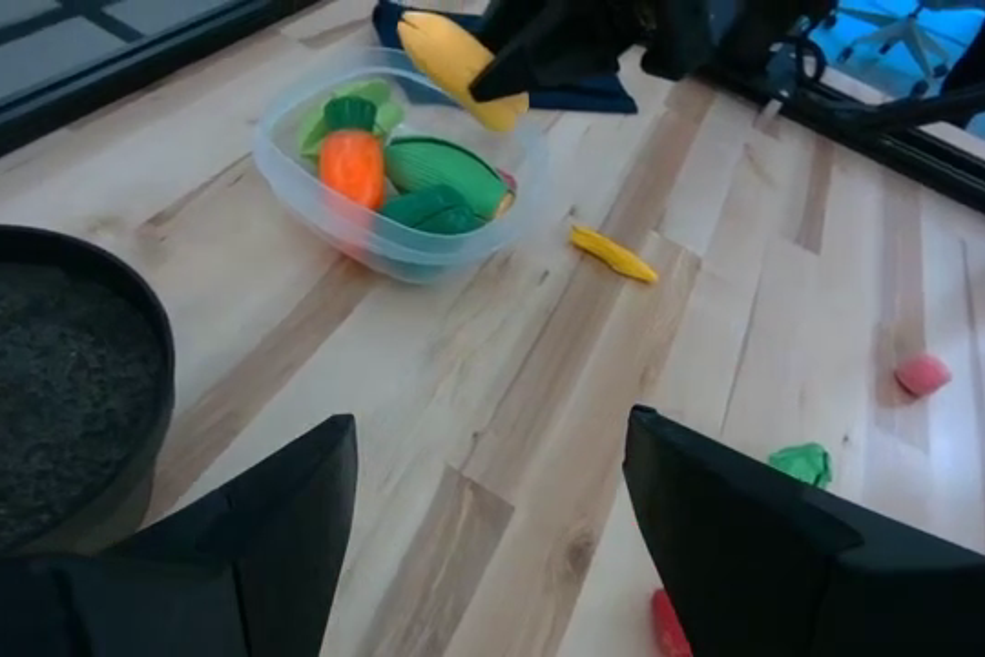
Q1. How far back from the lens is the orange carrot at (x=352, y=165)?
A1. around 13.6 inches

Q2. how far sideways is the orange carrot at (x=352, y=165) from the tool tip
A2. left 2.3 inches

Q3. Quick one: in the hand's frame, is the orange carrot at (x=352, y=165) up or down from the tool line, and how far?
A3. up 1.2 inches

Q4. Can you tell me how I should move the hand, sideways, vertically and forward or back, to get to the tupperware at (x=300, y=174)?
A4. left 3.4 inches, up 1.1 inches and forward 9.7 inches

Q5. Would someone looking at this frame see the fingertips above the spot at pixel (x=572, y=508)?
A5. yes

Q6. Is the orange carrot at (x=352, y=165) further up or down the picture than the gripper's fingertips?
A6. up

